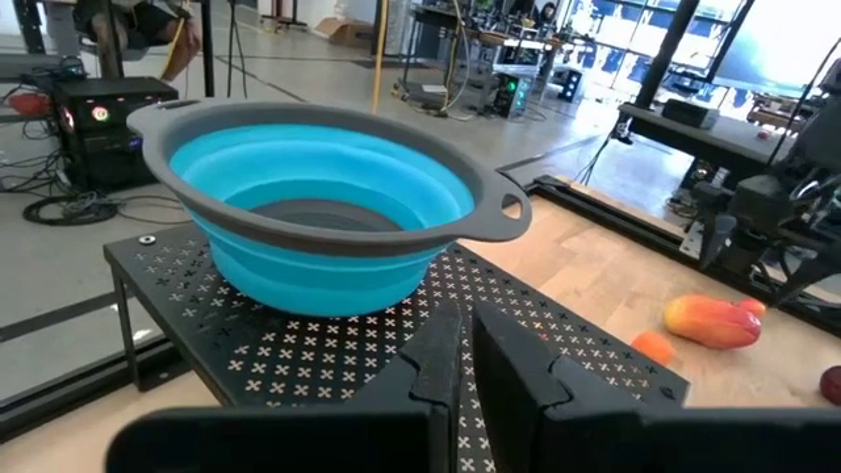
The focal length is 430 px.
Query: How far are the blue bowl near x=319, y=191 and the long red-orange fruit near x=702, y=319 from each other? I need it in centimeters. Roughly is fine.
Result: ~49 centimetres
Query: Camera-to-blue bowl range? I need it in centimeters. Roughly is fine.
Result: ~34 centimetres
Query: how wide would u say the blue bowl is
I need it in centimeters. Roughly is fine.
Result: ~17 centimetres
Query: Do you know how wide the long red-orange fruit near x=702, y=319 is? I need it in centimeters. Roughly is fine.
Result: ~6 centimetres
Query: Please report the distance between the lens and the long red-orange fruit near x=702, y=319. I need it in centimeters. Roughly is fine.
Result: ~53 centimetres
